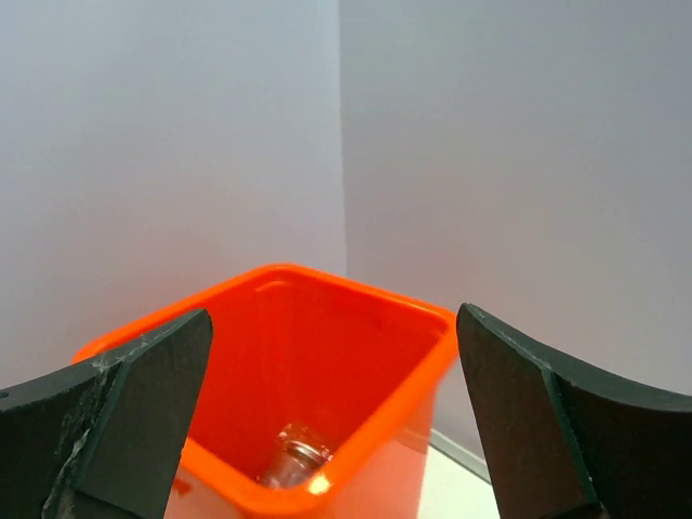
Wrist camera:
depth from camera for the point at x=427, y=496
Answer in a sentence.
Its depth is about 0.671 m.

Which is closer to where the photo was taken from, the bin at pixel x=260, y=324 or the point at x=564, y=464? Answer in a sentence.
The point at x=564, y=464 is nearer.

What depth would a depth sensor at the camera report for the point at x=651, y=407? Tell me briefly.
Roughly 0.061 m from the viewpoint.

